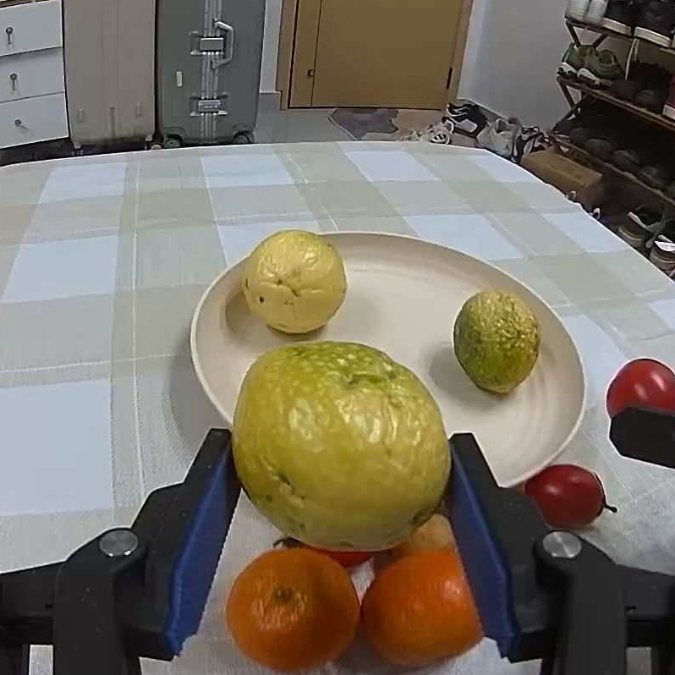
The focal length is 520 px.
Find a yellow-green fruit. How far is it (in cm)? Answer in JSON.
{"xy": [337, 436], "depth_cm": 9.6}
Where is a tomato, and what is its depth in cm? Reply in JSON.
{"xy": [647, 382], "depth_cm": 15.6}
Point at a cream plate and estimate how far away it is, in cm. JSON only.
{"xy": [407, 287], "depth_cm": 32.2}
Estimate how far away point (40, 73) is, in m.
1.314
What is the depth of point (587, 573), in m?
0.068
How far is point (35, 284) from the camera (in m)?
0.293
